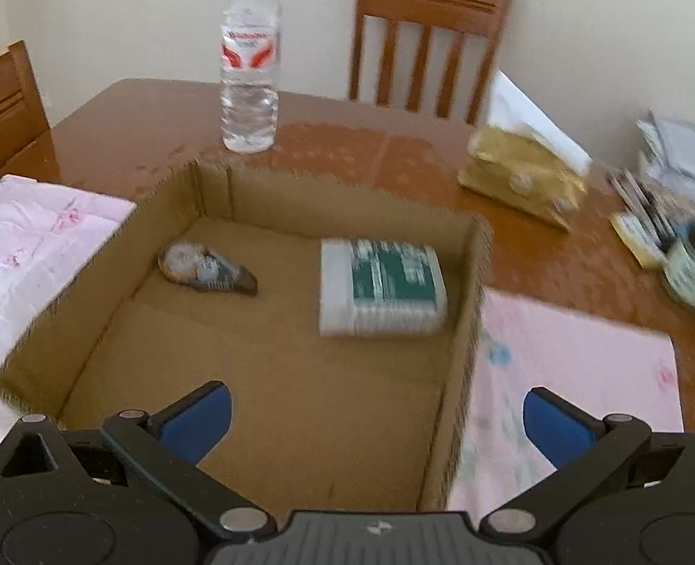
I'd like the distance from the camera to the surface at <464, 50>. 1.013 m.
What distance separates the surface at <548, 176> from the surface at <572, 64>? 0.839 m.
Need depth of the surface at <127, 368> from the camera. 0.282 m.
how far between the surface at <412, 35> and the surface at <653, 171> 0.679 m.
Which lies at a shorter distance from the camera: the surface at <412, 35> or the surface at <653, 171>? The surface at <653, 171>.
